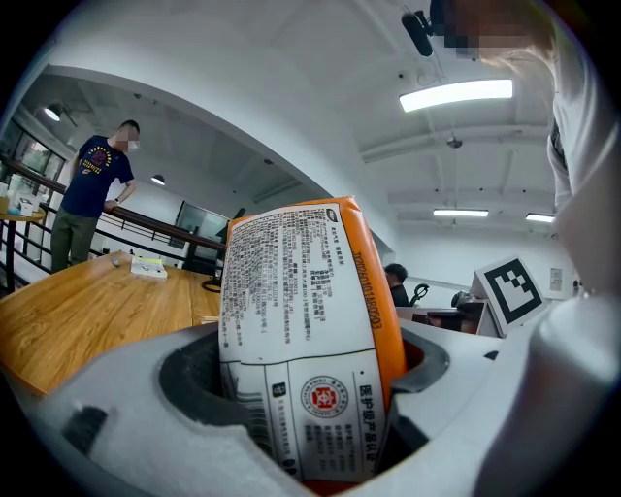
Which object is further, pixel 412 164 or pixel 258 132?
pixel 412 164

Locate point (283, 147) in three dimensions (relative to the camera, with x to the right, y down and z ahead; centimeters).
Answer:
(-29.6, -116.0, 147.4)

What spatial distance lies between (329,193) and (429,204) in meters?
2.839

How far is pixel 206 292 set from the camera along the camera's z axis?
62.9cm

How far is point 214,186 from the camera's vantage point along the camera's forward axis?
489.4 cm

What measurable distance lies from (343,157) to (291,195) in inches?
126.40

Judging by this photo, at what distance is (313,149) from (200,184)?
5.122m

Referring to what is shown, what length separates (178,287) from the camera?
549mm

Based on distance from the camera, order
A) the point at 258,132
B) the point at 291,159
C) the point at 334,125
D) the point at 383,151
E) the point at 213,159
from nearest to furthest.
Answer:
1. the point at 258,132
2. the point at 291,159
3. the point at 334,125
4. the point at 383,151
5. the point at 213,159

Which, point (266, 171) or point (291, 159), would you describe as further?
point (266, 171)

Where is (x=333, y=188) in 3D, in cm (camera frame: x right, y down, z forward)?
(35.3, -88.8, 208.9)

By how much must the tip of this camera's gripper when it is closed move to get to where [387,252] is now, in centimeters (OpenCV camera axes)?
(251.1, 10.4, 430.1)

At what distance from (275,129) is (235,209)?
5.148 m

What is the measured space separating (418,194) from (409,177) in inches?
26.53

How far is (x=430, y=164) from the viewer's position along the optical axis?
2.198 metres

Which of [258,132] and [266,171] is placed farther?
[266,171]

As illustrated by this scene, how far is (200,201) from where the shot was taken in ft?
15.764

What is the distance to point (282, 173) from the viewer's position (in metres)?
4.003

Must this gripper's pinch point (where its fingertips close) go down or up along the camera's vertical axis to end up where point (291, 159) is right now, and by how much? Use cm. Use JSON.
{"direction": "up", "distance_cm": 109.3}

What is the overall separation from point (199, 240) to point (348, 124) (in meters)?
2.891

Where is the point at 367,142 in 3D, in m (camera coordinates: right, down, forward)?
(1.115, -2.053, 2.370)

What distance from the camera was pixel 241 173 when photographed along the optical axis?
4297mm

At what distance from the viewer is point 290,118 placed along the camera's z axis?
1486 mm

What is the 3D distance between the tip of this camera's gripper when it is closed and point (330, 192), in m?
2.140

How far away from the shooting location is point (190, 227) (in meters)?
5.264

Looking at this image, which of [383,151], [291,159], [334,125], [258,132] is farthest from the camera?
[383,151]

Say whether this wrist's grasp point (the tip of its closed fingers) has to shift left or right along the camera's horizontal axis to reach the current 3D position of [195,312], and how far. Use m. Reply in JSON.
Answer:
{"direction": "left", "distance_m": 0.431}
